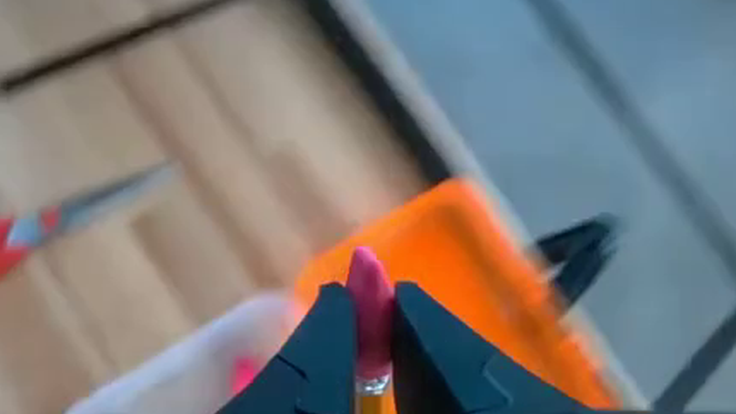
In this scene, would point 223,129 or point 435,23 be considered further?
point 435,23

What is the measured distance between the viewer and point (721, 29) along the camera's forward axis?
1.911 metres

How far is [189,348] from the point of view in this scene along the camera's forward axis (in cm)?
30.4

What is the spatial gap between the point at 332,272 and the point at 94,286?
0.140 metres

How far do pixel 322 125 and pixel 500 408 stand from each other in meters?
0.332

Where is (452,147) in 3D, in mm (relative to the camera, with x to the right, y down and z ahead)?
(60, -42, 406)

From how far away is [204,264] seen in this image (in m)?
0.322

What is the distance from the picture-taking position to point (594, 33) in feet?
5.434

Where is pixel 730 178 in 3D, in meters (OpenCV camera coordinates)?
(1.044, -0.081, 1.694)

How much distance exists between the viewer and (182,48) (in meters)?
0.359

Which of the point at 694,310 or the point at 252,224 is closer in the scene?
the point at 252,224

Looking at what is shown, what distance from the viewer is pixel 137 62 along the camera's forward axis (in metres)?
0.344

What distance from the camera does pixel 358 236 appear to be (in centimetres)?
36.1

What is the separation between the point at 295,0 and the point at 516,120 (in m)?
1.129

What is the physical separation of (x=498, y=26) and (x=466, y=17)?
0.098m

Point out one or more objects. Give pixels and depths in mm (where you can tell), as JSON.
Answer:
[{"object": "pencil", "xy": [367, 353]}, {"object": "orange lid", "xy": [480, 274], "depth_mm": 387}]

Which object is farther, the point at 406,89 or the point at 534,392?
the point at 406,89

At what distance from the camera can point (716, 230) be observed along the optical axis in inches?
63.35
